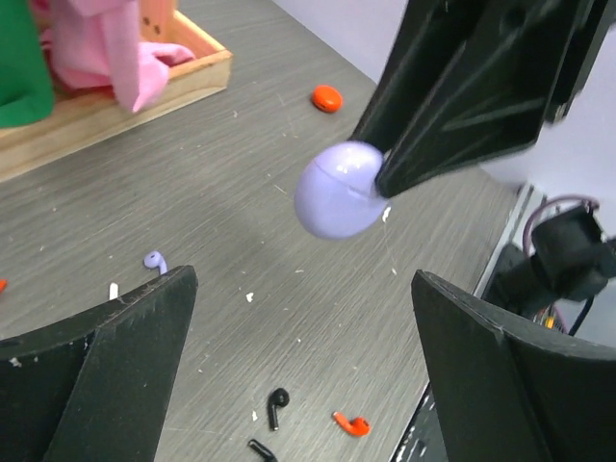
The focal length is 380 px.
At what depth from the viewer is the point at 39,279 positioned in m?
0.305

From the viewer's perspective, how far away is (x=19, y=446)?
0.061 meters

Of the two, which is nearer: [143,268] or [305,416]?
[305,416]

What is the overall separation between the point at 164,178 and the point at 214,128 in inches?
4.39

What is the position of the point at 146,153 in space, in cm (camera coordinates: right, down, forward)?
(-18.1, -8.8, 42.0)

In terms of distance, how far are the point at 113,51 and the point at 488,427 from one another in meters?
0.327

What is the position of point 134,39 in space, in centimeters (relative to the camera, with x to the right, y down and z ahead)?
(-13.3, -14.7, 28.6)

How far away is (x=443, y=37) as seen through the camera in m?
0.167

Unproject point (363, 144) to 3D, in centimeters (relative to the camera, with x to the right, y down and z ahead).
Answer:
(2.4, -3.9, 16.7)

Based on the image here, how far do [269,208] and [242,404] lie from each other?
0.708 ft

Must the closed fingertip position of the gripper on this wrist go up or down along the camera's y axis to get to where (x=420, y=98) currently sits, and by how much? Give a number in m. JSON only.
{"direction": "up", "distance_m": 0.082}

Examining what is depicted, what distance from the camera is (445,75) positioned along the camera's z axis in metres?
0.150

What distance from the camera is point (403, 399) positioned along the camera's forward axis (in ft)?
1.193

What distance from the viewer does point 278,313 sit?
368 millimetres

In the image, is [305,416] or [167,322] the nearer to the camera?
[167,322]

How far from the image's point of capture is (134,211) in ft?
1.225

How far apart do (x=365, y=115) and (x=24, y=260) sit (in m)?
0.304

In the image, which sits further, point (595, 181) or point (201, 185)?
point (595, 181)

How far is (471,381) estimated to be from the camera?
3.65 inches

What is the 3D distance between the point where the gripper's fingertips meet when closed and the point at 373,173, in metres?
0.054

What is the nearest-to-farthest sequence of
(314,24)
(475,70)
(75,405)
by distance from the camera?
(75,405), (475,70), (314,24)

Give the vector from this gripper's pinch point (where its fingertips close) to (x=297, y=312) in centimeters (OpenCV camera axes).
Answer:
(-0.8, 6.3, 22.7)

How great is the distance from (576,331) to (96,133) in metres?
0.651

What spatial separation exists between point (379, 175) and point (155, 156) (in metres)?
0.334

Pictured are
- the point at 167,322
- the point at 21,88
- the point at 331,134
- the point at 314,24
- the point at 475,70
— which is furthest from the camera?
the point at 314,24

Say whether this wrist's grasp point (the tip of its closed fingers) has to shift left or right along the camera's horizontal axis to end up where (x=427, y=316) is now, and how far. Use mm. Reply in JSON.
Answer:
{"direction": "right", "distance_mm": 42}

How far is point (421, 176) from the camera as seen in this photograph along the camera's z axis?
0.169 m
